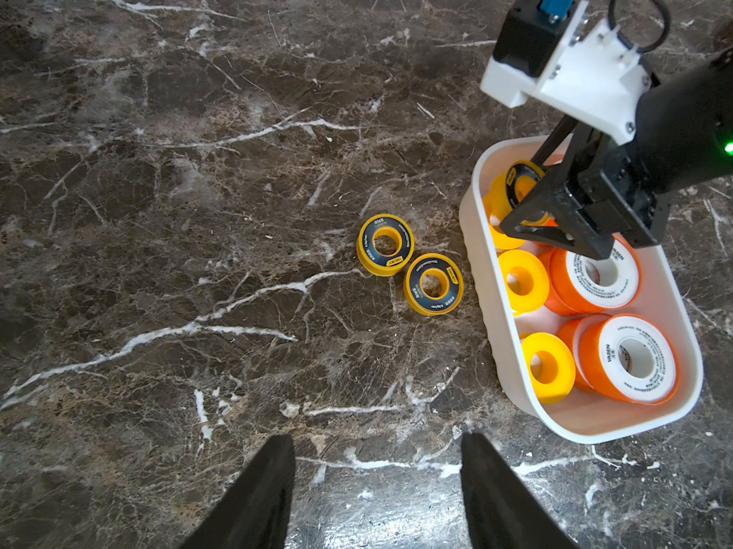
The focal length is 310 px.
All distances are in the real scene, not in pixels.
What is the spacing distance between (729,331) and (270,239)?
1.663 feet

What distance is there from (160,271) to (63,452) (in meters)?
0.148

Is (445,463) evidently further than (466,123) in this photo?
No

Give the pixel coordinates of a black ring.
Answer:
[521, 183]

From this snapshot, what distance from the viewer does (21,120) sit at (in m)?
0.308

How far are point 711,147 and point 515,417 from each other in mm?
235

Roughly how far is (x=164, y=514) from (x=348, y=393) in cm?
16.3

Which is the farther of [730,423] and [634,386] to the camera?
[730,423]

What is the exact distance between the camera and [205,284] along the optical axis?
0.288 m

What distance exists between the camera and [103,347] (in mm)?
268

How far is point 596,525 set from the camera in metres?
0.272

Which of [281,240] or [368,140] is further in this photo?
[368,140]

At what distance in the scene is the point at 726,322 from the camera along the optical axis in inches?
13.10

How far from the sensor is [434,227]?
32.5cm

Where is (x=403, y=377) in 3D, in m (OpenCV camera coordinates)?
(0.035, 0.090, 0.286)

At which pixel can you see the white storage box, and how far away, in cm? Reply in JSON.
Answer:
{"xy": [487, 284], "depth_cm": 27.1}

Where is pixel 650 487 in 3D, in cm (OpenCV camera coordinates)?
(27.0, 18.9, 28.3)

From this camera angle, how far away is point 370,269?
0.300 m

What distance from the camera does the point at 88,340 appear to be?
0.881 ft
